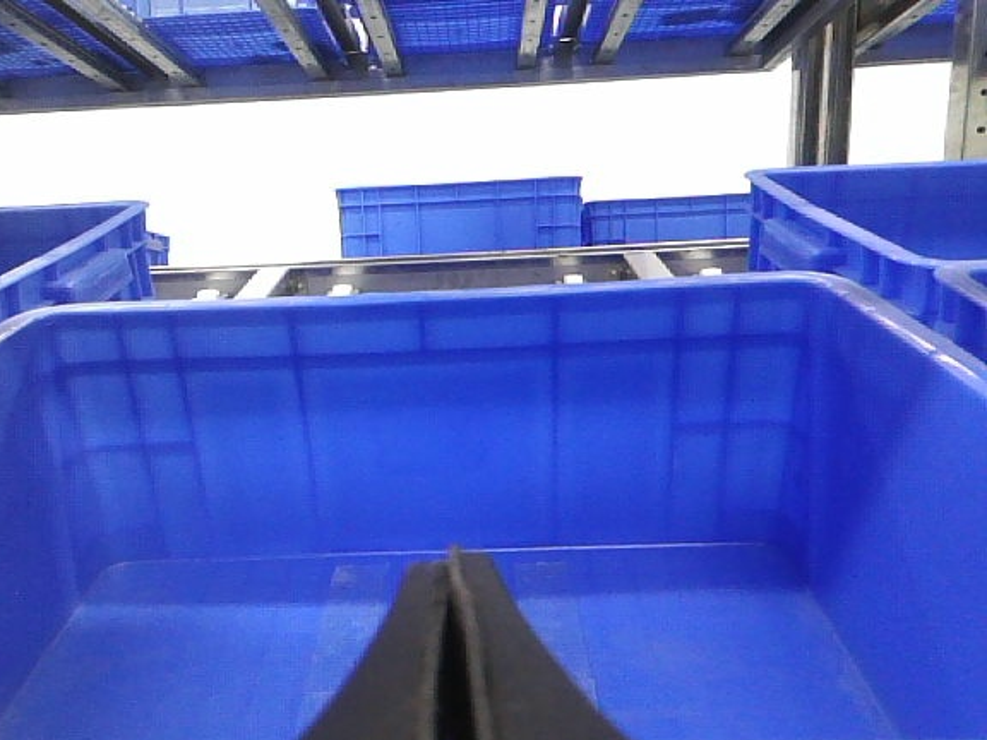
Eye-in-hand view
<question>Give the straight-line distance between the blue crate located at 161,509 and the tool tip. (Unit: cm)</question>
<answer>41.7</answer>
